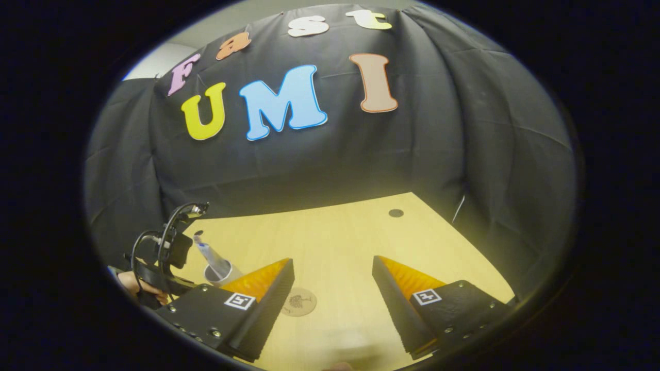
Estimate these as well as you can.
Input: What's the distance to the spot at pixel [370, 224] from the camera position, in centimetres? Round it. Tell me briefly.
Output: Seen from the camera, the spot at pixel [370, 224] lies at a depth of 53 cm.
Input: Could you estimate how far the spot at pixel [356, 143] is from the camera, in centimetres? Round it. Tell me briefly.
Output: The camera sees the spot at pixel [356, 143] at a depth of 61 cm.
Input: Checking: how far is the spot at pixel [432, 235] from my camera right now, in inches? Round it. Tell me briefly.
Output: The camera sees the spot at pixel [432, 235] at a depth of 16 in.
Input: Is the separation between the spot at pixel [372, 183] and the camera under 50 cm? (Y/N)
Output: N
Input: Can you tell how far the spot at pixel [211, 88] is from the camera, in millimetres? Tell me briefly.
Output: The z-distance from the camera to the spot at pixel [211, 88] is 523 mm.
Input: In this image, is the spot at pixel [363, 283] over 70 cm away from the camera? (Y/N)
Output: N
